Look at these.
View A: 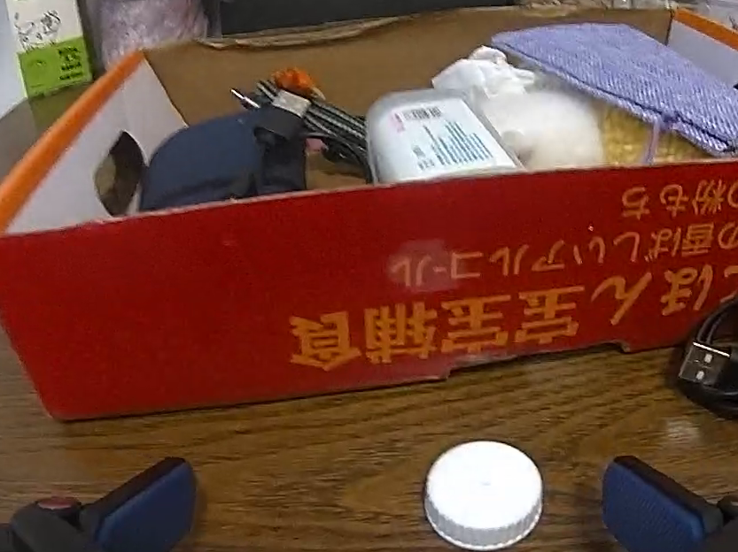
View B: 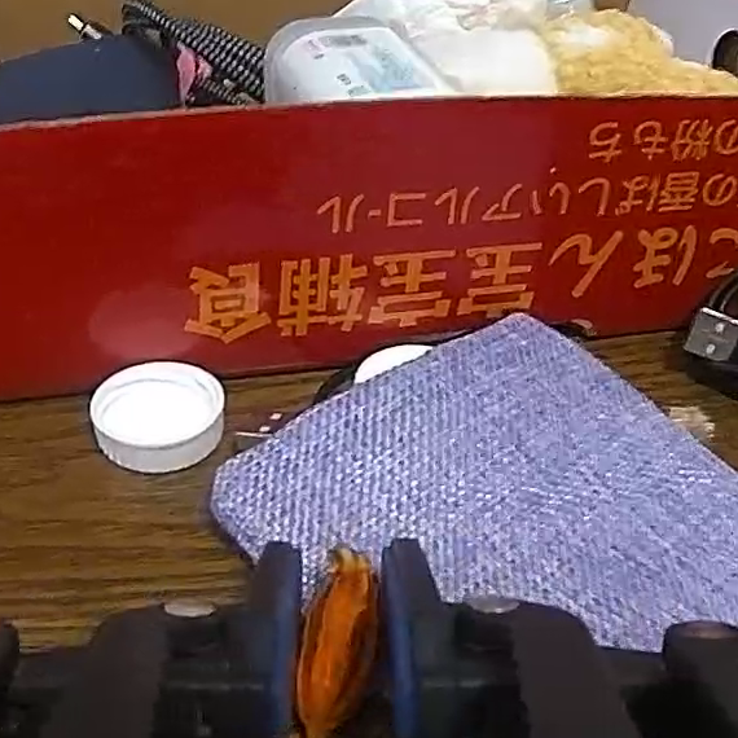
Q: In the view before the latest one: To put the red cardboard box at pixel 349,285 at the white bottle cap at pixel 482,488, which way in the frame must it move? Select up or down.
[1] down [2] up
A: 1
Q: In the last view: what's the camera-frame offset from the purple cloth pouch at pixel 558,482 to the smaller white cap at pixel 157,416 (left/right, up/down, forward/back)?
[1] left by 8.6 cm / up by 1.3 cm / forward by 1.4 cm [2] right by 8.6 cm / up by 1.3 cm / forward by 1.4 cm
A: 1
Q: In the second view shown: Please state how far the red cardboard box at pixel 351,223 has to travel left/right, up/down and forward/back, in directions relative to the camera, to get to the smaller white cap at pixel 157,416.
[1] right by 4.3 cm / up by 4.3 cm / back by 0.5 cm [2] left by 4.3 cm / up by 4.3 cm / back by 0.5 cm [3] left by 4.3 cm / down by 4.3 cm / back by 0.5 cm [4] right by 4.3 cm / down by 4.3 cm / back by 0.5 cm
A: 3
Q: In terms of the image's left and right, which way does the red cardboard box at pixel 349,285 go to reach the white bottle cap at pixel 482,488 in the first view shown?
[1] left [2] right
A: 2
